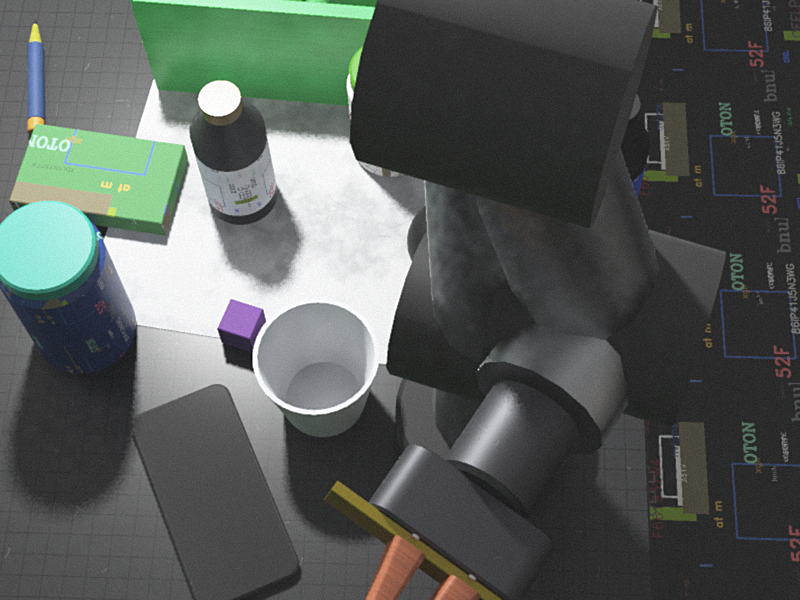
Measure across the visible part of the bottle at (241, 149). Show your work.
Real span ~ 5.6 cm
Edge pixels: (196, 161), (268, 143)
Apparent span = sqrt((268 - 196)**2 + (161 - 143)**2) = 74 px
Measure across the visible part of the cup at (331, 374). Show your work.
Real span ~ 9.1 cm
Edge pixels: (273, 315), (363, 406)
Apparent span = sqrt((363 - 273)**2 + (406 - 315)**2) = 128 px
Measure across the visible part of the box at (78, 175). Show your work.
Real span ~ 12.8 cm
Edge pixels: (21, 167), (178, 190)
Apparent span = sqrt((178 - 21)**2 + (190 - 167)**2) = 159 px
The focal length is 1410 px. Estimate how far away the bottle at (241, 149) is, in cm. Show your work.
Distance = focal length * real span / apparent span = 1410 * 5.6 / 74 = 106.7 cm
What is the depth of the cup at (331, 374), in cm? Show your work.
Distance = focal length * real span / apparent span = 1410 * 9.1 / 128 = 100.2 cm
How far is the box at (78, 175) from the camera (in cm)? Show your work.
Distance = focal length * real span / apparent span = 1410 * 12.8 / 159 = 113.5 cm
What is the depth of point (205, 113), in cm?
101.3
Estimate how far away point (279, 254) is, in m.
1.113
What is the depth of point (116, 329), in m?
1.039
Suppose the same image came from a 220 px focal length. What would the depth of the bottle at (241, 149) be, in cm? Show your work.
Distance = focal length * real span / apparent span = 220 * 5.6 / 74 = 16.6 cm
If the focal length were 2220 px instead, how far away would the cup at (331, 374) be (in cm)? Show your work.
Distance = focal length * real span / apparent span = 2220 * 9.1 / 128 = 157.8 cm
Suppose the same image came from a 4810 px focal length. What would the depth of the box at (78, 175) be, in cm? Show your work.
Distance = focal length * real span / apparent span = 4810 * 12.8 / 159 = 387.2 cm
